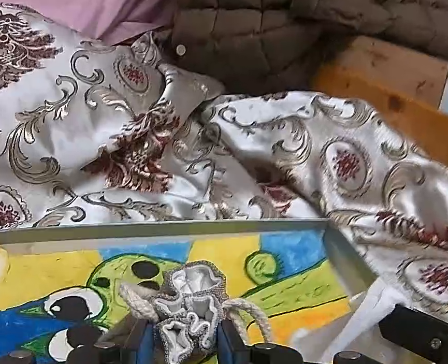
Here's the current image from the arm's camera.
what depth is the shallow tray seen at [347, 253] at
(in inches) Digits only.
14.5

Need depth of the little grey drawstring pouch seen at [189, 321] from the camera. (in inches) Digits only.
5.4

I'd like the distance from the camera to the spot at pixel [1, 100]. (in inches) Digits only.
16.4

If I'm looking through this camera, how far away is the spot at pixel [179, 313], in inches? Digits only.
5.5

